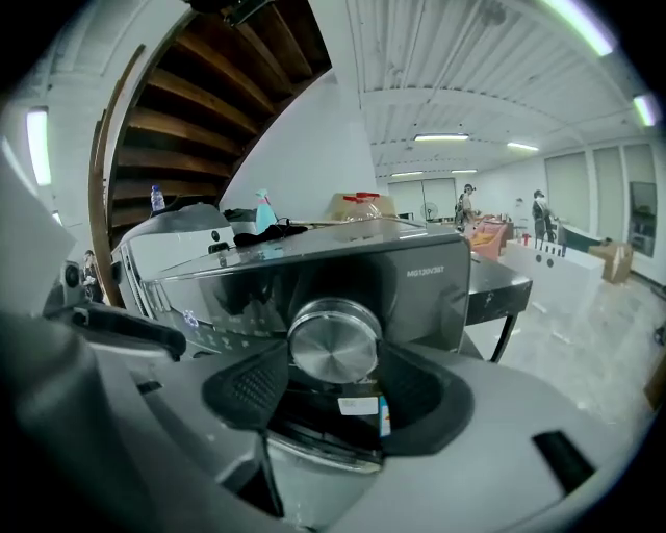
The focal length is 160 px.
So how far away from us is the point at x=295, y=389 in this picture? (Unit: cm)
Approx. 11.5 centimeters.

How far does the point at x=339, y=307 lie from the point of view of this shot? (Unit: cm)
Approx. 9.7 centimeters.

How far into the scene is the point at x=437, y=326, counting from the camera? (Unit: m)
Approx. 0.100 meters.

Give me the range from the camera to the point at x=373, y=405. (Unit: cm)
Approx. 12.1 centimeters.

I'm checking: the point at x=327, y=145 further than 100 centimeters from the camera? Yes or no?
Yes.

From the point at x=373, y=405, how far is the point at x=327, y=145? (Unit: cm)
Approx. 177.4 centimeters.

